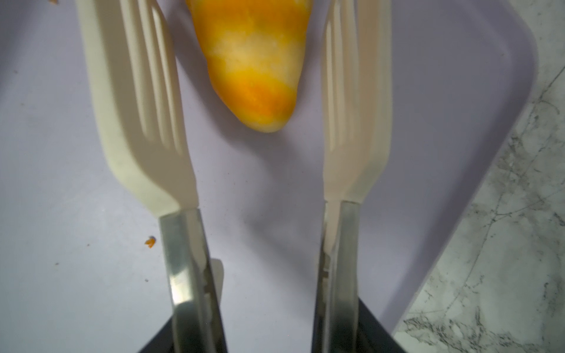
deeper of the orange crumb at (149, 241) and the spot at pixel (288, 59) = The orange crumb at (149, 241)
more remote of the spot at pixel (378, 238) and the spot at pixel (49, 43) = The spot at pixel (378, 238)
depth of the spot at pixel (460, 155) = 5.7 inches
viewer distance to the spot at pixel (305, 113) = 4.6 inches
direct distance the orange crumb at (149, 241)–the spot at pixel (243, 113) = 3.4 inches
